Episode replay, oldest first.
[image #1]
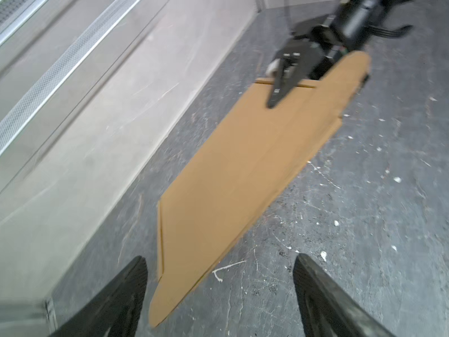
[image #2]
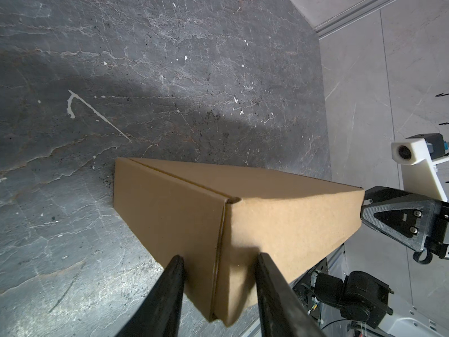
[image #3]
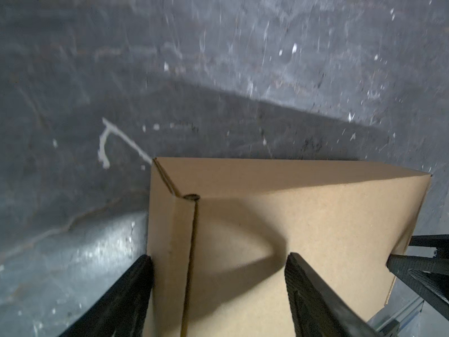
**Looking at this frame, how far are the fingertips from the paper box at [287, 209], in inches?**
1.7 inches

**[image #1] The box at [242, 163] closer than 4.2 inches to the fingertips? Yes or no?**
No

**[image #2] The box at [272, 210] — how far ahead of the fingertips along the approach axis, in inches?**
0.4 inches

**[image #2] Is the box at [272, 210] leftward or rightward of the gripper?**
Right

